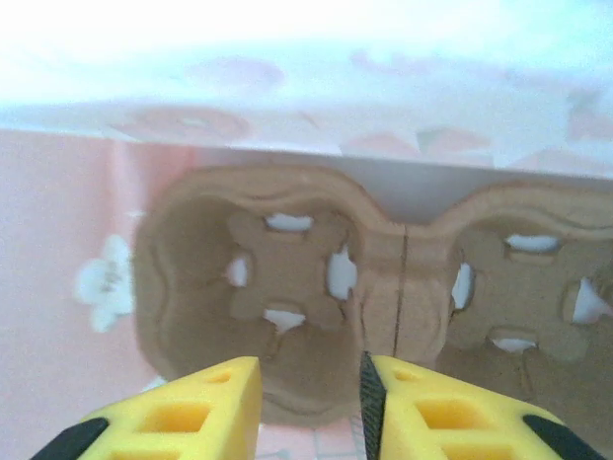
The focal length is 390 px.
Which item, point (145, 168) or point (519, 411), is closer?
point (519, 411)

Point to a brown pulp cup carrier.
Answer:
(290, 288)

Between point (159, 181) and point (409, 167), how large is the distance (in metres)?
0.12

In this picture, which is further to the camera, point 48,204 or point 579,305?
point 48,204

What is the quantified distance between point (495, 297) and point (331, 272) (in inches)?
2.98

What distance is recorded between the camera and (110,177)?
20.6 cm

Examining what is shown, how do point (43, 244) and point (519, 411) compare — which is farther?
point (43, 244)

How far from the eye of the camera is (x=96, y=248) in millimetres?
218

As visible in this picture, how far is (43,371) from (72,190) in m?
0.12

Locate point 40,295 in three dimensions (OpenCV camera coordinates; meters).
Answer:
(-0.162, 0.040, 0.234)

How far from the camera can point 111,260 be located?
0.22 metres

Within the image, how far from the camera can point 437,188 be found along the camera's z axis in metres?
0.17

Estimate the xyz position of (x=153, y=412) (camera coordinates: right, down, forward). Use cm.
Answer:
(-2.7, 3.3, 6.9)

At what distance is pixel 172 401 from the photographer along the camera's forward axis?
7.0 centimetres

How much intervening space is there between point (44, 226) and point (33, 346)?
0.274 feet

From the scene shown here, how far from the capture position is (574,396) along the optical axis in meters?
0.17

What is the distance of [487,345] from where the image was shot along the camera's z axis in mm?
182

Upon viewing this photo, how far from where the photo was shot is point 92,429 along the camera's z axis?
0.198 feet
